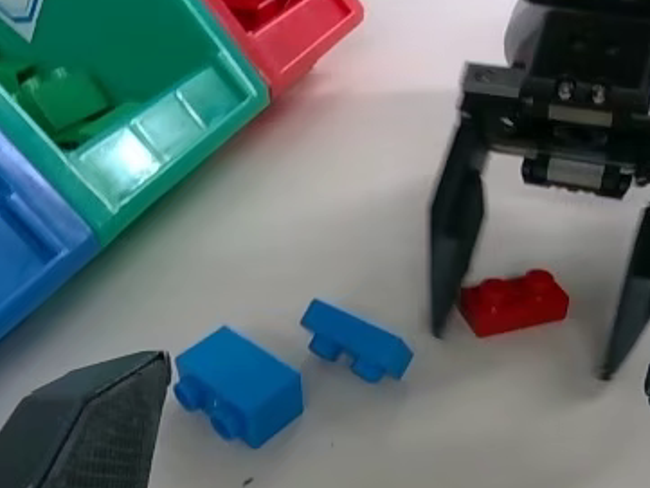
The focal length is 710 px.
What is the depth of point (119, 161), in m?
0.23
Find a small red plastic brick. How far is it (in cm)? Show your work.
Pixel: (497, 307)
Edges: (463, 313), (565, 291)
Apparent size = sqrt((565 - 463)^2 + (313 - 291)^2) = 104 px
True size ≈ 3.2 cm
Distance = focal length * true size / apparent size = 710 * 3.2 / 104 = 21.8 cm
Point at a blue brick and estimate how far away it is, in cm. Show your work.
Pixel: (379, 352)
Edges: (302, 317), (404, 370)
Apparent size = sqrt((404 - 302)^2 + (370 - 317)^2) = 115 px
True size ≈ 3.4 cm
Distance = focal length * true size / apparent size = 710 * 3.4 / 115 = 21.0 cm
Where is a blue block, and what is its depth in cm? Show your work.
Pixel: (249, 395)
Edges: (190, 349), (285, 424)
Apparent size = sqrt((285 - 190)^2 + (424 - 349)^2) = 121 px
True size ≈ 3.4 cm
Distance = focal length * true size / apparent size = 710 * 3.4 / 121 = 20.0 cm
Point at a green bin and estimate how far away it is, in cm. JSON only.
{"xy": [105, 71], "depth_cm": 30.6}
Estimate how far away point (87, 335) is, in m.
0.23
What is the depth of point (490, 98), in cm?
21.2
